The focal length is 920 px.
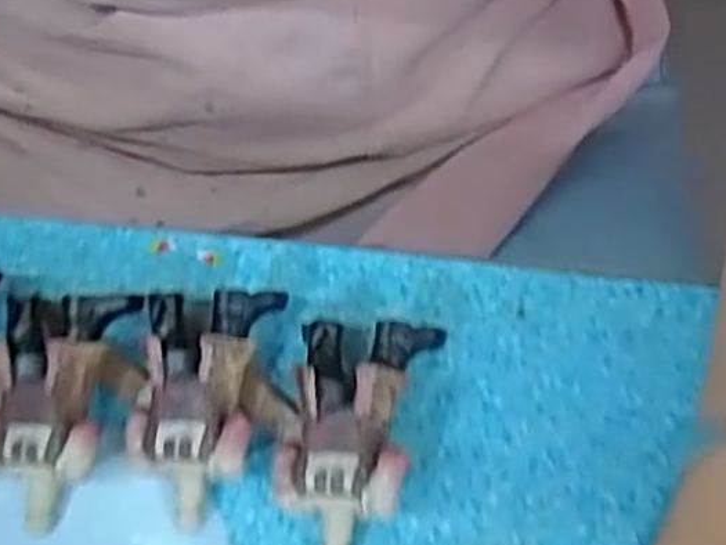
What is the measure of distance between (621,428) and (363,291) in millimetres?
80

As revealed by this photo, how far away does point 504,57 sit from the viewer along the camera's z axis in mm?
389

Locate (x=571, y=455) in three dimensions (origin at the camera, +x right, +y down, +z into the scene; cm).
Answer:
(5.5, 4.8, 24.2)

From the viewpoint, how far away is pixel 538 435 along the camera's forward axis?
244 millimetres

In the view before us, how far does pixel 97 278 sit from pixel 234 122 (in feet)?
0.422

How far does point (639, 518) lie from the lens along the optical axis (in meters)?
0.235

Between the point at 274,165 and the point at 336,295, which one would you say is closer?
the point at 336,295

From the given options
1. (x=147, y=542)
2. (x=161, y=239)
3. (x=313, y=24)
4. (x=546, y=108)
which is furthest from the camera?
(x=546, y=108)

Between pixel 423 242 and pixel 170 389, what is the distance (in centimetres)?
18.4

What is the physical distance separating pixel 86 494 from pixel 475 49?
23.4 cm

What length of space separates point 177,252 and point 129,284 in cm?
1.6

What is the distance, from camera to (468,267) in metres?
0.261

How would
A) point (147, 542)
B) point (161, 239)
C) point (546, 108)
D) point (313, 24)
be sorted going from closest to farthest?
point (147, 542) < point (161, 239) < point (313, 24) < point (546, 108)

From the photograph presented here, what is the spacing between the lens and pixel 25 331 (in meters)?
0.253

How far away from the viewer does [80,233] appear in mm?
282

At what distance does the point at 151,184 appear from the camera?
420 millimetres

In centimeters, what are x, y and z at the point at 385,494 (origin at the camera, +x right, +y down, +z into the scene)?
(0.6, 5.2, 22.3)

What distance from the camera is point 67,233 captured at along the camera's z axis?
0.282m

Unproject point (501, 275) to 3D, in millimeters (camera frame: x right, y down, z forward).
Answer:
(39, 1, 259)

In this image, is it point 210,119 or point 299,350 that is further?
point 210,119

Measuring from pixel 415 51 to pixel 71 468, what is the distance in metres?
0.215

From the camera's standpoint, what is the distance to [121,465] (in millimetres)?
256

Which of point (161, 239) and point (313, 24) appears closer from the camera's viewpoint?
point (161, 239)
